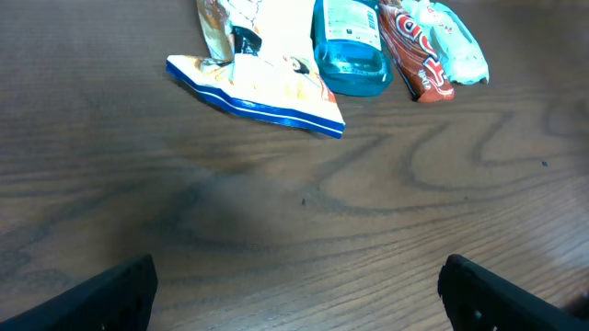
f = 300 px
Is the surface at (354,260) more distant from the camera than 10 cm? Yep
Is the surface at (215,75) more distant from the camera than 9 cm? Yep
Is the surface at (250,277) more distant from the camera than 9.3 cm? Yep
